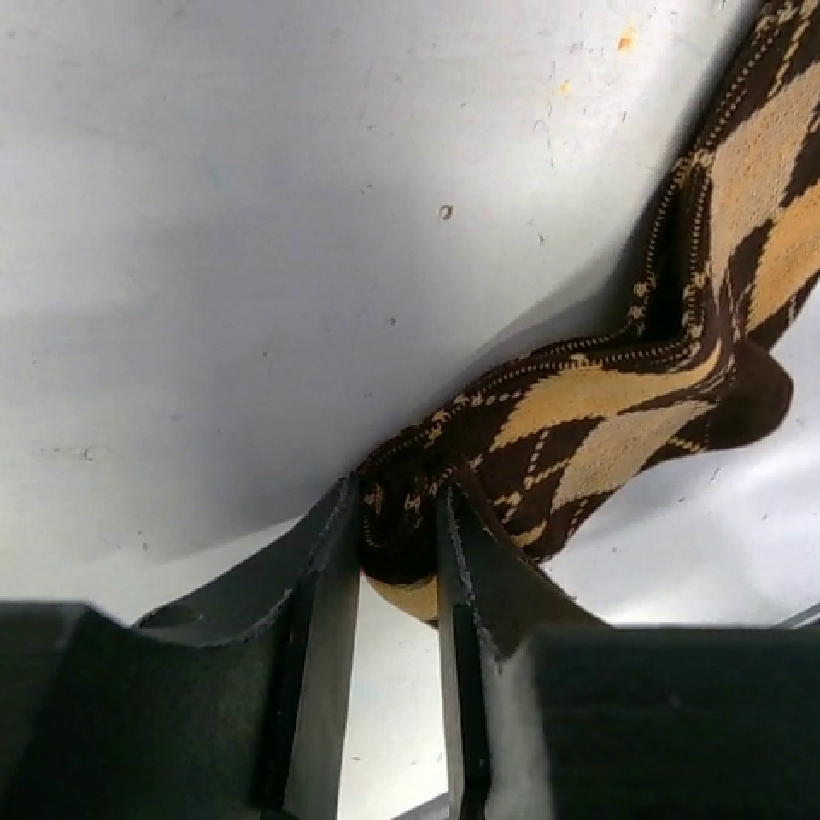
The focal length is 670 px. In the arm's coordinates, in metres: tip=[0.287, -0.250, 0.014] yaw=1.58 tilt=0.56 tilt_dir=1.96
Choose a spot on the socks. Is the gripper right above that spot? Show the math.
Socks: pixel (702, 308)
Where the gripper would land: (399, 493)
Error right in the picture ≈ 0.066 m
Error up in the picture ≈ 0.036 m
Picture right, in the arm's axes = (cos(yaw), sin(yaw)) = (cos(1.58), sin(1.58)) = (-0.009, 1.000)
Picture up, in the arm's axes = (-sin(yaw), cos(yaw)) = (-1.000, -0.009)
Move = error right * picture right + error up * picture up = 0.066 * (-0.009, 1.000) + 0.036 * (-1.000, -0.009) = (-0.037, 0.066) m
Goal = tip + move = (0.287, -0.250) + (-0.037, 0.066) = (0.250, -0.184) m
Length of the move = sqrt((-0.037)^2 + 0.066^2) = 0.076 m
Lined up (within 0.02 m)? 0.076 >= 0.02, so no
